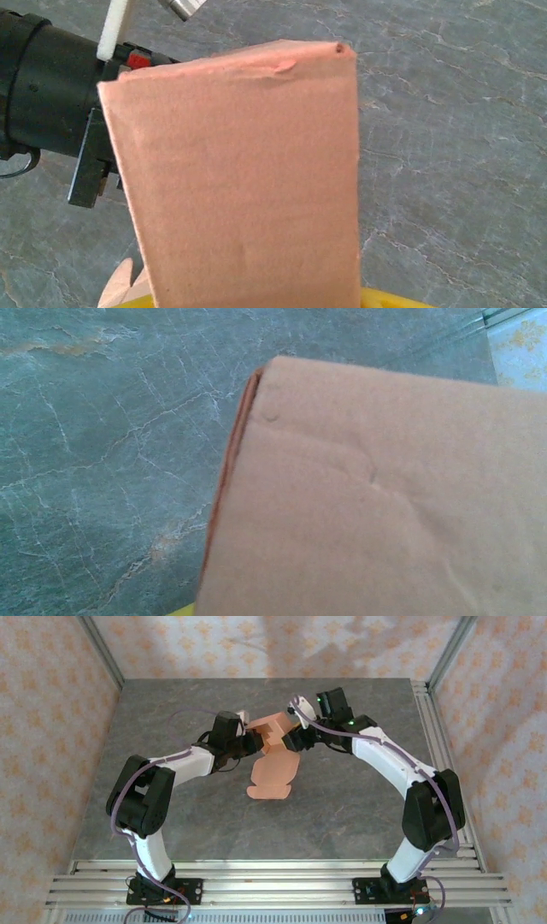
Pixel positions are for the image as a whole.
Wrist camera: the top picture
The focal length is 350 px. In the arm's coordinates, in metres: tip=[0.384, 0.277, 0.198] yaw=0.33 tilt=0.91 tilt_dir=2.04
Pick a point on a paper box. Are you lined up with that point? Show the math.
Paper box: at (241, 184)
Going straight down, the gripper lands at: (264, 304)
Gap right in the image ~ 0.004 m
Gap up in the image ~ 0.017 m
Image right, in the arm's axes = (cos(yaw), sin(yaw)) = (cos(0.33), sin(0.33)) = (0.946, 0.324)
Image up, in the arm's axes = (-sin(yaw), cos(yaw)) = (-0.324, 0.946)
Move = gap right * image right + gap up * image up = 0.004 * (0.946, 0.324) + 0.017 * (-0.324, 0.946) = (-0.002, 0.017) m
Target = tip + move = (0.384, 0.277) + (-0.002, 0.017) = (0.382, 0.294) m
Length of the move = sqrt((-0.002)**2 + 0.017**2) = 0.017 m
Lined up (within 0.02 m)? 0.017 < 0.02, so yes
